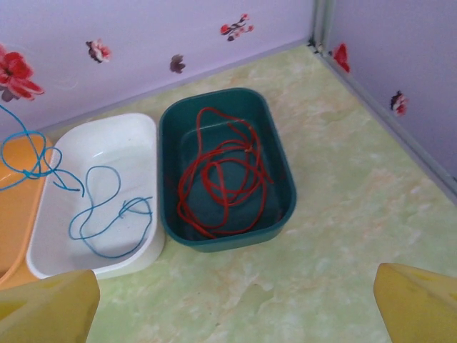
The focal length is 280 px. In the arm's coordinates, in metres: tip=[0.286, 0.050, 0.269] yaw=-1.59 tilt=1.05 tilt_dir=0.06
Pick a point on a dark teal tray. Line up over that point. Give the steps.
Dark teal tray: at (241, 103)
Where the gripper would land: (272, 337)
Offset right in the picture ≈ -0.014 m
Offset up in the picture ≈ 0.325 m
Picture right, in the arm's axes = (cos(yaw), sin(yaw)) = (cos(-1.59), sin(-1.59)) = (-0.019, -1.000)
Picture up, in the arm's axes = (-sin(yaw), cos(yaw)) = (1.000, -0.019)
Move = offset right · picture right + offset up · picture up = -0.014 · (-0.019, -1.000) + 0.325 · (1.000, -0.019) = (0.325, 0.008) m
New position = tip + move = (0.286, 0.050) + (0.325, 0.008) = (0.611, 0.058) m
Distance to move = √(0.325² + 0.008²) = 0.325 m
Lined up already (within 0.02 m)? 0.325 ≥ 0.02, so no
